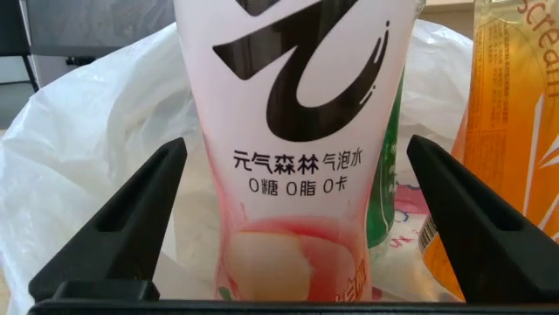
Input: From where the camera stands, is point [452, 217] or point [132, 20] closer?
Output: Point [452, 217]
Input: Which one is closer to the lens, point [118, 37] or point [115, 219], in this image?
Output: Point [115, 219]
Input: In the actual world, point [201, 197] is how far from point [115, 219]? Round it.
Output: 5 in
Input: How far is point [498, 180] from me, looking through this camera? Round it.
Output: 4 in
